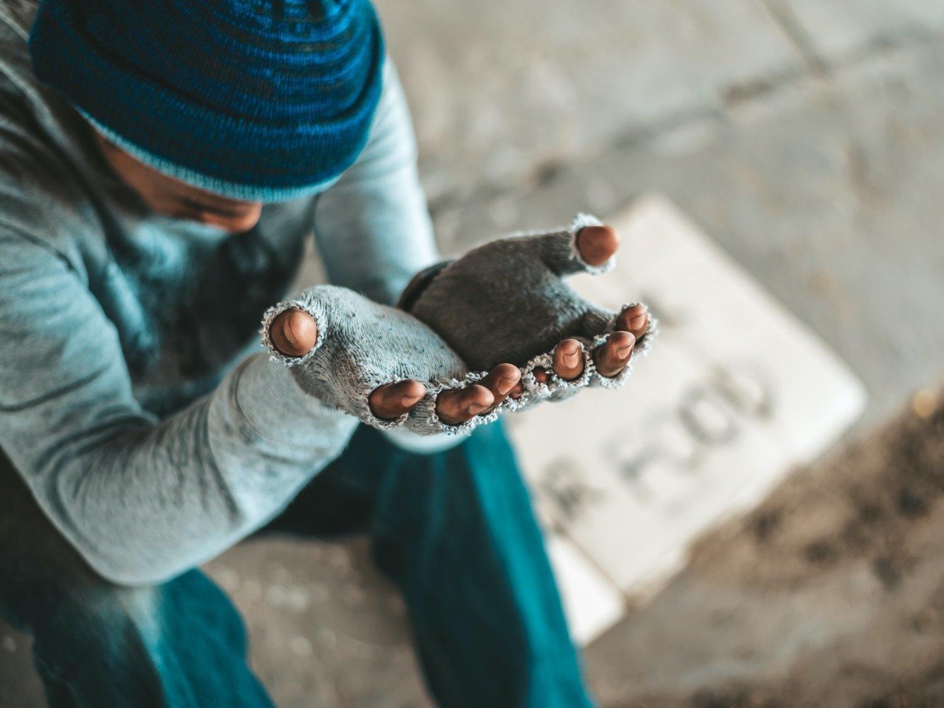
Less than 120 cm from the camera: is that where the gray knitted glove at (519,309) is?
yes
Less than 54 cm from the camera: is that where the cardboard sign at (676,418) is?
no
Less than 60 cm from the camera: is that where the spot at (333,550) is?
no
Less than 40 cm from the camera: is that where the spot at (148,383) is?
no
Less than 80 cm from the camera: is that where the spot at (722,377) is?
no
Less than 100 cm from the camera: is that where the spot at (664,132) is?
no
